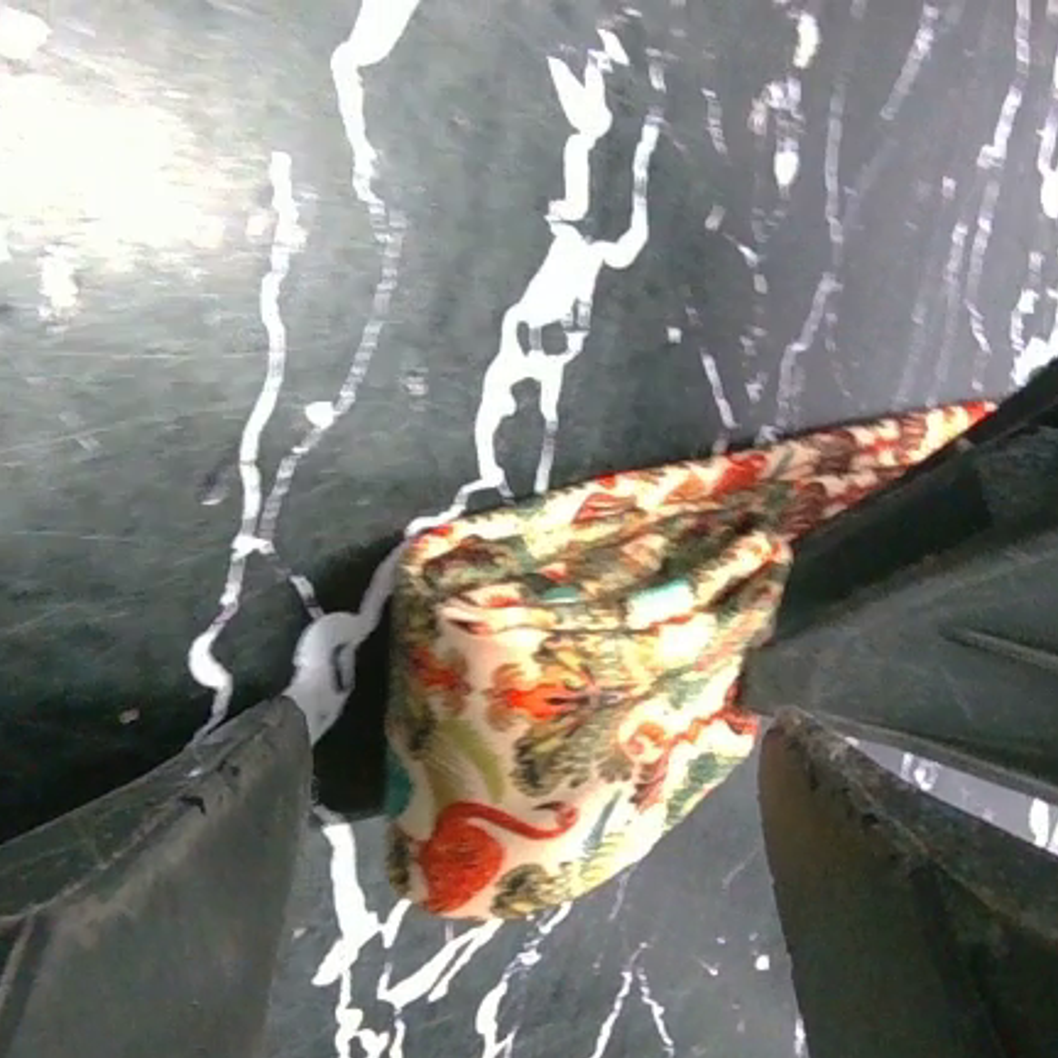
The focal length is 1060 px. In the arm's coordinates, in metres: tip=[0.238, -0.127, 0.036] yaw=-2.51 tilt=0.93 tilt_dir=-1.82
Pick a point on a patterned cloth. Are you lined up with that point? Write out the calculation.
Patterned cloth: pixel (584, 601)
Spot straight below the gripper: (529, 723)
Offset right in the picture ≈ 0.015 m
Offset up in the picture ≈ 0.014 m
Picture right, in the arm's axes = (cos(yaw), sin(yaw)) = (cos(-2.51), sin(-2.51)) = (-0.807, -0.590)
Picture up, in the arm's axes = (-sin(yaw), cos(yaw)) = (0.590, -0.807)
Move = offset right × picture right + offset up × picture up = 0.015 × (-0.807, -0.590) + 0.014 × (0.590, -0.807) = (-0.004, -0.020) m
Goal = tip + move = (0.238, -0.127) + (-0.004, -0.020) = (0.234, -0.147) m
Length of the move = √((-0.004)² + (-0.020)²) = 0.02040 m
Lined up (within 0.02 m)? 0.02040 ≥ 0.02, so no
